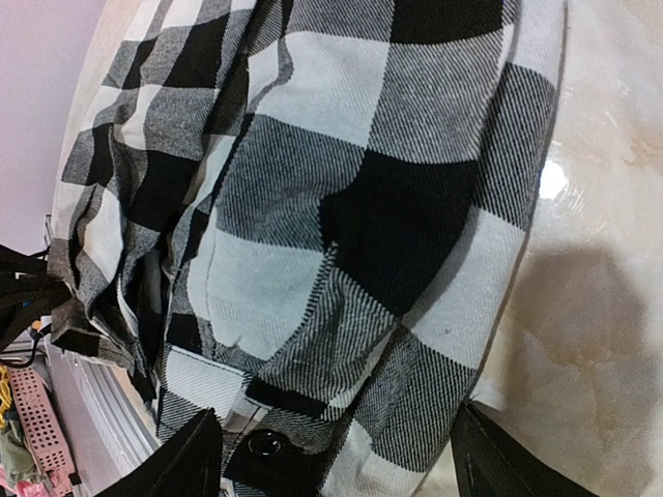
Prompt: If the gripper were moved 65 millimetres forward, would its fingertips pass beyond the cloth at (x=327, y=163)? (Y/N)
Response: Y.

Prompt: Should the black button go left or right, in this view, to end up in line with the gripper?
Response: Right.

